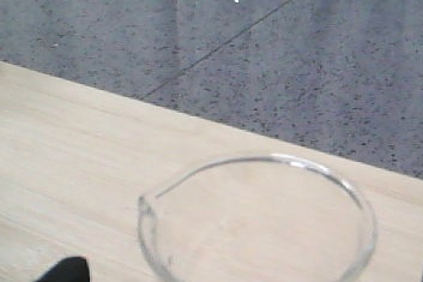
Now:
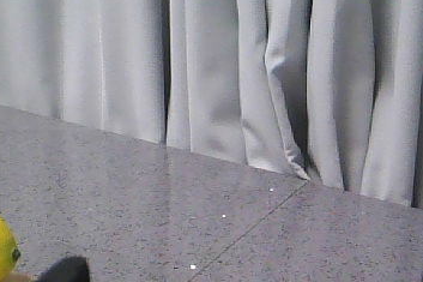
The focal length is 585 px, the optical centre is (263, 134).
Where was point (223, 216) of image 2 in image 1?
[235, 1]
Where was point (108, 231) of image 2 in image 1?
[91, 17]
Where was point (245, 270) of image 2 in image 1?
[264, 53]
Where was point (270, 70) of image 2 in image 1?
out of view
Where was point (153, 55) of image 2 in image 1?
out of view
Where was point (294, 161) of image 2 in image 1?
out of view
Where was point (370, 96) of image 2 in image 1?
out of view
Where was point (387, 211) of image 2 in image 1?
out of view
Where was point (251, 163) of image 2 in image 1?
out of view
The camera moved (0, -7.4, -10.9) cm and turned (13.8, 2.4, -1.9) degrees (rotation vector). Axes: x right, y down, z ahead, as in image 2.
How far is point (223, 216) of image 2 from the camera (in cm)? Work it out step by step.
In image 1: (235, 1)
Lens distortion: small
Corrected for the turn = (235, 1) rotated by (-13.8, -2.4, 1.9) degrees = (213, 143)
Disparity in y = 143 − 216 = -73 px
Pixels from centre = 143 − 134 = 9 px
Depth = (focal length × move down − pixels from centre × move ahead) / disparity = (585 × (-7.4) − 9 × (-10.9)) / (-73) = (-4329 − (-98.1)) / (-73) = -4230.9 / (-73) = 58.0 cm
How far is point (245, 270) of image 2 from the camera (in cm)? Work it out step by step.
In image 1: (264, 53)
Lens distortion: small
Corrected for the turn = (264, 53) rotated by (-13.8, -2.4, 1.9) degrees = (240, 194)
Disparity in y = 194 − 270 = -76 px
Pixels from centre = 194 − 134 = 60 px
Depth = (focal length × move down − pixels from centre × move ahead) / disparity = (585 × (-7.4) − 60 × (-10.9)) / (-76) = (-4329 − (-654)) / (-76) = -3675 / (-76) = 48.4 cm
